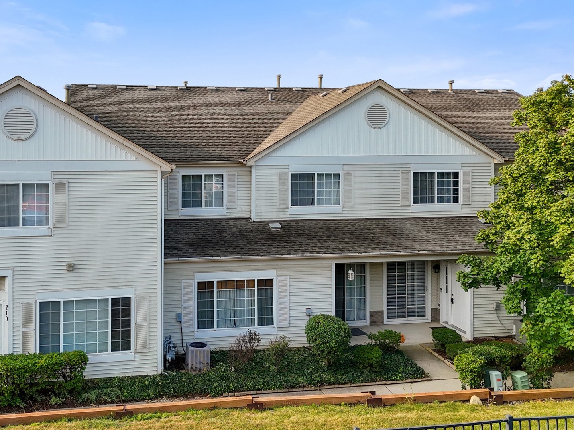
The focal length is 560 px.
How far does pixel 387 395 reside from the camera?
11717 mm

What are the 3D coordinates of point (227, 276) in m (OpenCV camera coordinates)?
(-1.72, 1.78, 16.00)

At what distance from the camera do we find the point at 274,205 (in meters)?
18.0

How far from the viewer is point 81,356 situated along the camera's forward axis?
503 inches

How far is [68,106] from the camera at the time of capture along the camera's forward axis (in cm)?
1312

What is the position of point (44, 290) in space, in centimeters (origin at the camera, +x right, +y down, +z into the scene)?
(-581, 182, 1335)

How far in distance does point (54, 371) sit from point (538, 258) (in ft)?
36.6

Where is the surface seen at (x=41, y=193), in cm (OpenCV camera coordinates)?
(-588, -52, 1334)

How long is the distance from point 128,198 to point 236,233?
4.16 m

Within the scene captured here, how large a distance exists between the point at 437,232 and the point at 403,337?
12.4 ft

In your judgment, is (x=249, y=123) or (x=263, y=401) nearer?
(x=263, y=401)

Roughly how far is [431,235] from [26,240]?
38.3ft

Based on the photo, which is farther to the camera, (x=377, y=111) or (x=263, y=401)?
(x=377, y=111)

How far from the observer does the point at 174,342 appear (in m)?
15.6

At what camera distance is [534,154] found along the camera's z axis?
1354 centimetres

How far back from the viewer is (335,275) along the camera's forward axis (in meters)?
18.7

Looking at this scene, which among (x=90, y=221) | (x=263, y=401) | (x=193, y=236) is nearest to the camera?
(x=263, y=401)

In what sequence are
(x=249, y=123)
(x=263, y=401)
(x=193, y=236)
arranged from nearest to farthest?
(x=263, y=401)
(x=193, y=236)
(x=249, y=123)

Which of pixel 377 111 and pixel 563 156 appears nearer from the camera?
pixel 563 156

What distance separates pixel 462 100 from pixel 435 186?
6207mm

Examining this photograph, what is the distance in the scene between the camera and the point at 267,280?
16309mm

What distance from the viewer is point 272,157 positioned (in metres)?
17.9

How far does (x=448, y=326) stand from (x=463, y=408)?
7497 mm
